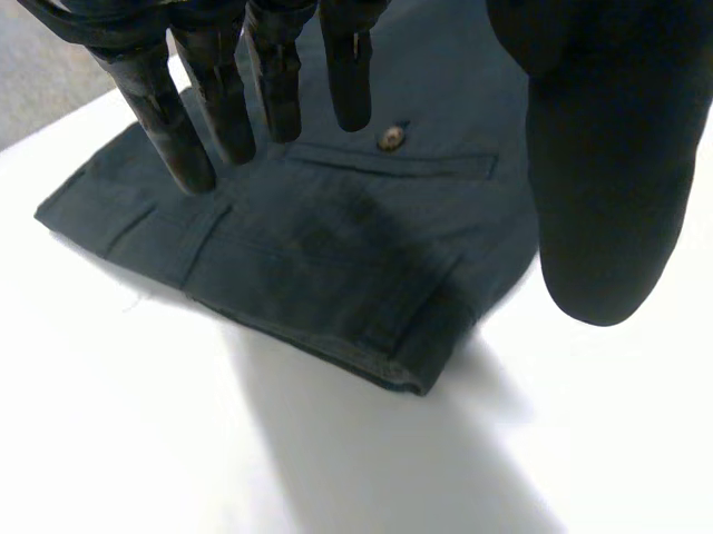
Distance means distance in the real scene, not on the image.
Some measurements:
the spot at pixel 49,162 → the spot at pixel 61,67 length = 159 mm
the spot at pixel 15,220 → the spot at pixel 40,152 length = 149 mm
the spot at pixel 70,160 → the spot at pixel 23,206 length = 86 mm
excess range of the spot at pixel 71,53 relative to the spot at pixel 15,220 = 114 mm
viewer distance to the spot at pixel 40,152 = 614 mm
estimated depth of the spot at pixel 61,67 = 636 mm
